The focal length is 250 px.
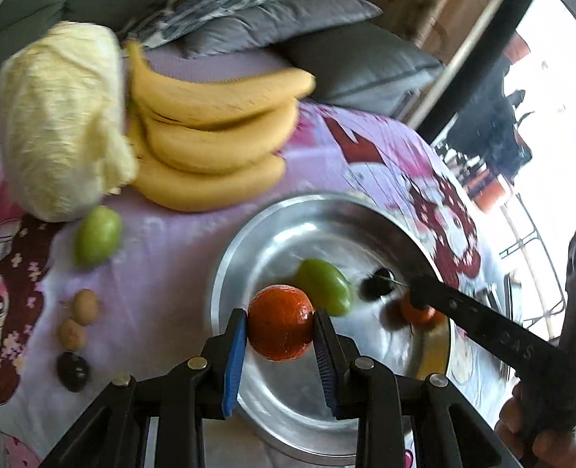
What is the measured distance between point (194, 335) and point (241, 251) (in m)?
0.073

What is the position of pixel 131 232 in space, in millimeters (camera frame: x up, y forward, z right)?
(3, 187, -134)

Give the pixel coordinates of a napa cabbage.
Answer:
(60, 121)

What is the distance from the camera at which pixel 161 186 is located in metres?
0.189

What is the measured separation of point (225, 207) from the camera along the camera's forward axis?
232 mm

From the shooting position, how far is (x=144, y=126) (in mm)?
175

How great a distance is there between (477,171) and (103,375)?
4.421 feet

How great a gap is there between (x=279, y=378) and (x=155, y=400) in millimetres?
125

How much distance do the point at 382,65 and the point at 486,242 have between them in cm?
38.5

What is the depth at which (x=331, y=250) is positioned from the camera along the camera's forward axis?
24.3 centimetres

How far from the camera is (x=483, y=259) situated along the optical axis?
33.0cm

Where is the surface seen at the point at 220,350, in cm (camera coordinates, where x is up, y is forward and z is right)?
(-4.3, 8.4, -2.5)

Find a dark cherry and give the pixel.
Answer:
(73, 371)

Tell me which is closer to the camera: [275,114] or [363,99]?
[275,114]

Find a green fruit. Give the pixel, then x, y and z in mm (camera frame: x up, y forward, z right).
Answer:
(97,236), at (1, 152, -143)

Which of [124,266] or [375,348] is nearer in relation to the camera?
[124,266]

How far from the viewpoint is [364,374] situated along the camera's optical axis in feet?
0.229

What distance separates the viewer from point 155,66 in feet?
1.094

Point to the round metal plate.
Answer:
(299, 401)

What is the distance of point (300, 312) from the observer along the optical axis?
0.372ft

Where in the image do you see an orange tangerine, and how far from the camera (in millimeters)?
[281,323], 110 millimeters

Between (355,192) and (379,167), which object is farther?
(379,167)
